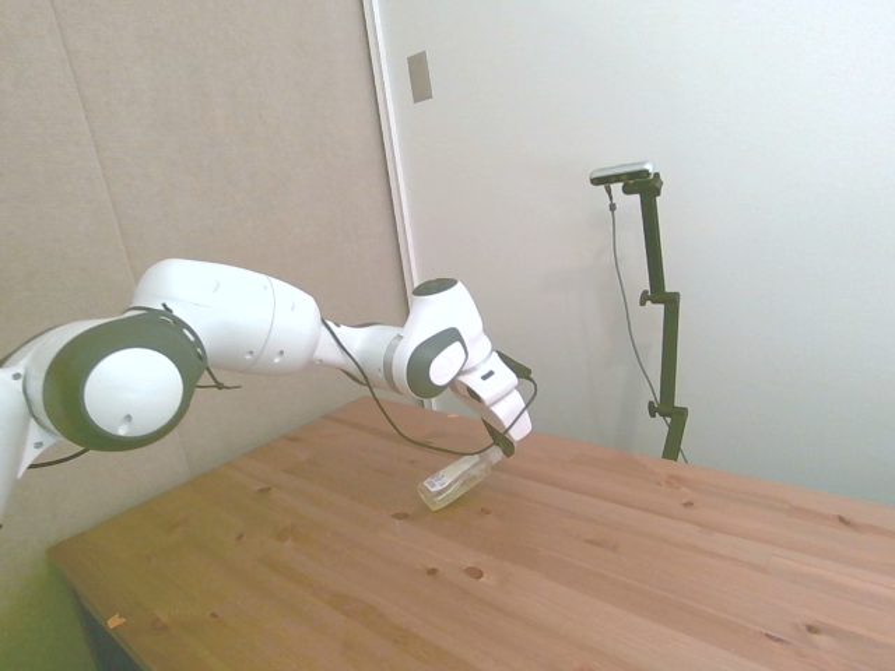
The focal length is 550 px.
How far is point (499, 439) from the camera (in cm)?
91.7
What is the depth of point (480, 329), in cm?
80.9
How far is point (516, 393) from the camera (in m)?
0.809
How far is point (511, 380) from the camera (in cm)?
79.9
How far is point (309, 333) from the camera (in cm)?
58.3
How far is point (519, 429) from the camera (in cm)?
81.5
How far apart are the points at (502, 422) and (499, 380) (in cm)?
6.1
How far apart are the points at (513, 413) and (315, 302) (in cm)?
34.9
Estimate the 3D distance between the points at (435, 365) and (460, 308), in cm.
9.7
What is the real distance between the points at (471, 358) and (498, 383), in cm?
5.3
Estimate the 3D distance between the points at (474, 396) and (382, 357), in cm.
15.2
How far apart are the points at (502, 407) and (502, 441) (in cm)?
14.1
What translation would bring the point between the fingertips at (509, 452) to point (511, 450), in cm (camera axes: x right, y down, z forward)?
0.1, -0.5, -1.2
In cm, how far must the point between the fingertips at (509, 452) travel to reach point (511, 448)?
1.9
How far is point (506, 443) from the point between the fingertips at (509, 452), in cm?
3.4
